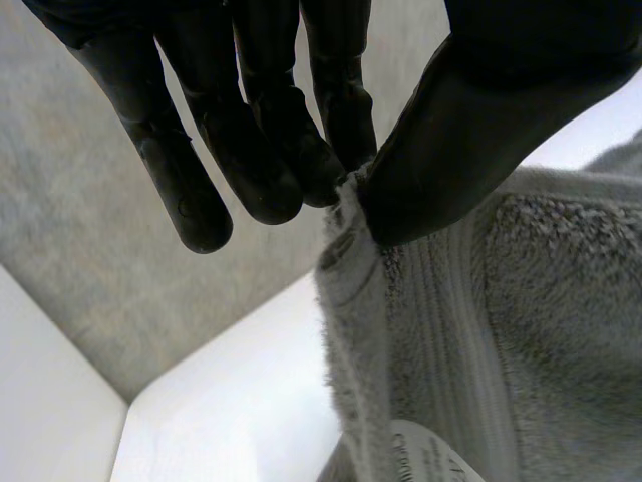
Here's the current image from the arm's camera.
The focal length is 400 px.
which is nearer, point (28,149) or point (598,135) Point (28,149).
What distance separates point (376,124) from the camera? 74.0cm.
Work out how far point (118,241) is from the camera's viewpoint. 62.5cm.
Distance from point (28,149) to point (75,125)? 7.3cm.
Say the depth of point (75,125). 58.1cm.
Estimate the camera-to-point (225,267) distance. 68.7cm.
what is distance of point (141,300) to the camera 65.0cm.
